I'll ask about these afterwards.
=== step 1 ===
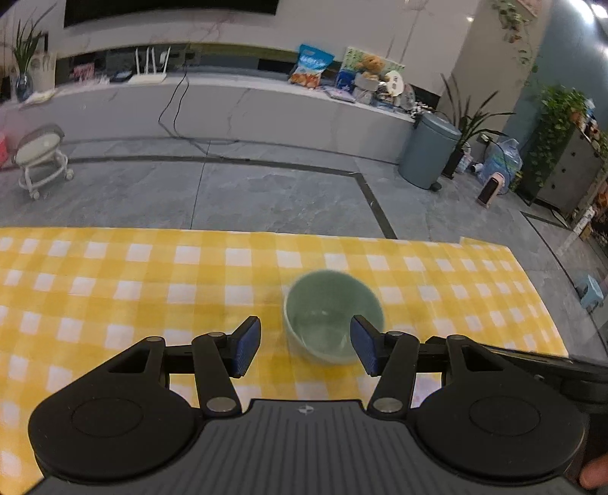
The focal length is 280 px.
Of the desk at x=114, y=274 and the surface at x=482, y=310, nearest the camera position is the desk at x=114, y=274.
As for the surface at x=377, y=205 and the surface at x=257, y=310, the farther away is the surface at x=377, y=205.
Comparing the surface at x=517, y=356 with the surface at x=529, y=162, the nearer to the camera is the surface at x=517, y=356.
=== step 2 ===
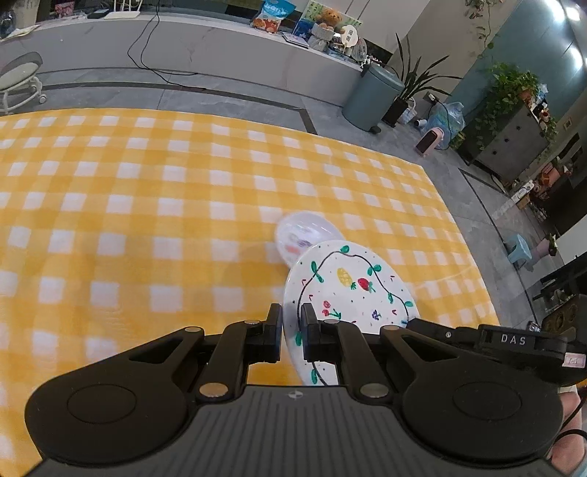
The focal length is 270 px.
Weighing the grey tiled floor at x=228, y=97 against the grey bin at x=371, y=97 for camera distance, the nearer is the grey tiled floor.
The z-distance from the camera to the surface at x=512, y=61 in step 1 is 1326 millimetres.
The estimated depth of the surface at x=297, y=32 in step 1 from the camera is 1197 millimetres.
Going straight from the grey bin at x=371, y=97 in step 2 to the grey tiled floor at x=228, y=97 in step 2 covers 836 millimetres.
